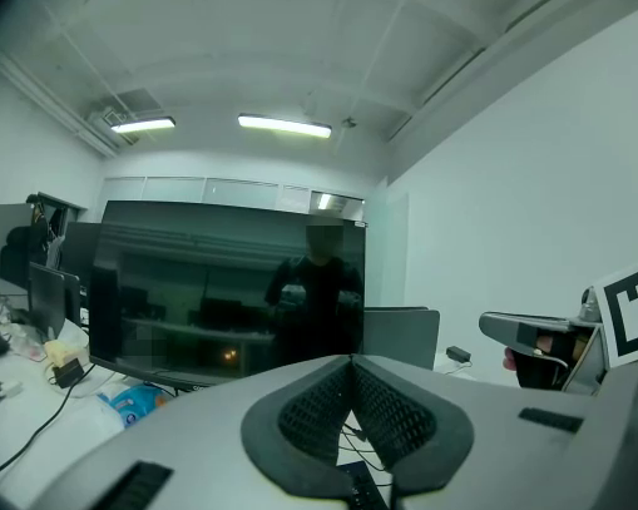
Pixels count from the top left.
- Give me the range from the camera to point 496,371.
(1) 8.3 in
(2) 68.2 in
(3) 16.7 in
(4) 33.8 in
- 4
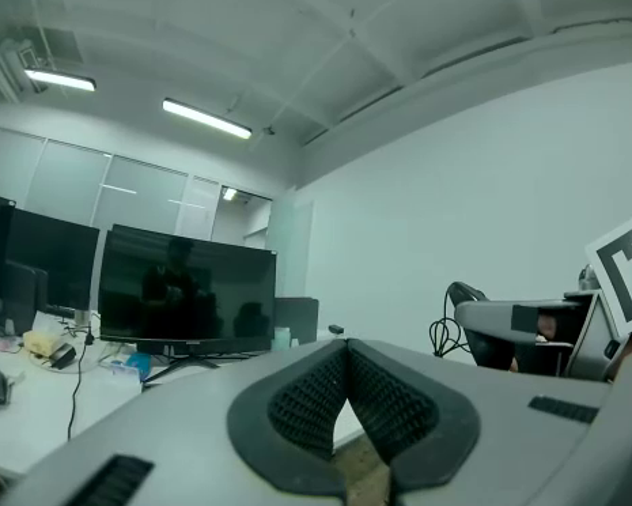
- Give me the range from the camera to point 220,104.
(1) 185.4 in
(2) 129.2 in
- 2
